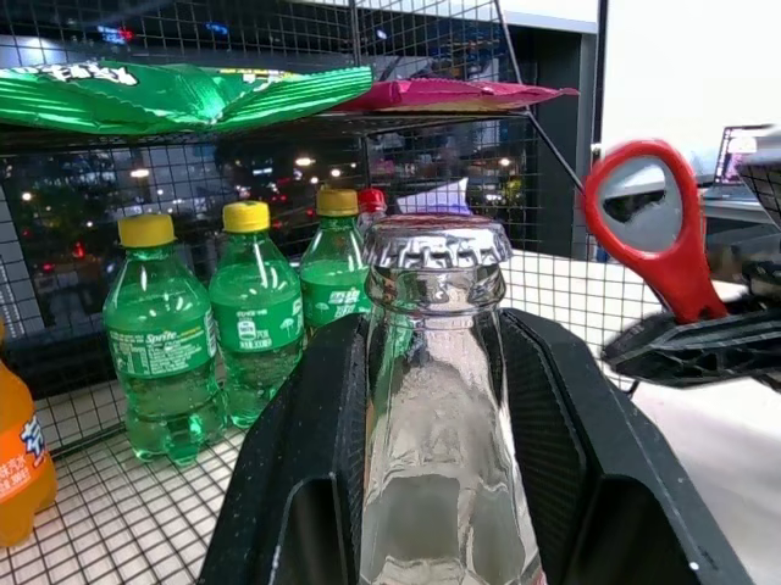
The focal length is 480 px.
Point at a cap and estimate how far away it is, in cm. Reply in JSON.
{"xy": [427, 240], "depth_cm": 8.5}
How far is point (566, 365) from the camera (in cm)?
7.4
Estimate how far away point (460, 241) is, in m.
0.084
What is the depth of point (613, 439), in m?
0.060
